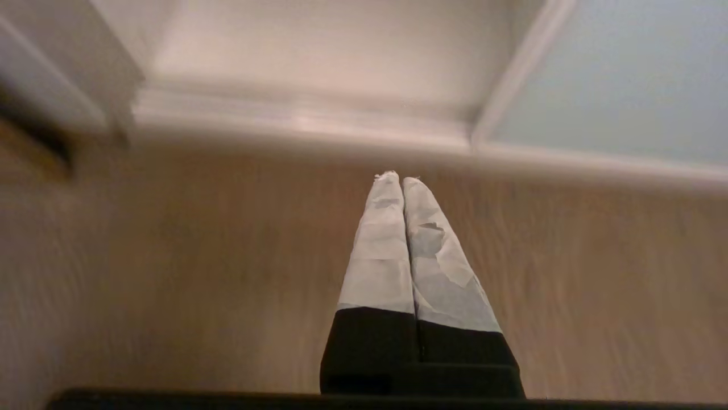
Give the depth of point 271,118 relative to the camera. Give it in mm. 734
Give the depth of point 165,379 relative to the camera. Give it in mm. 619
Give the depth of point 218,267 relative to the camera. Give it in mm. 692
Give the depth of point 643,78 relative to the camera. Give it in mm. 520
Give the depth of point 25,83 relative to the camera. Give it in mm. 606
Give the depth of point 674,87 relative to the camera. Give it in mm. 531
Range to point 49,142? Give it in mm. 737
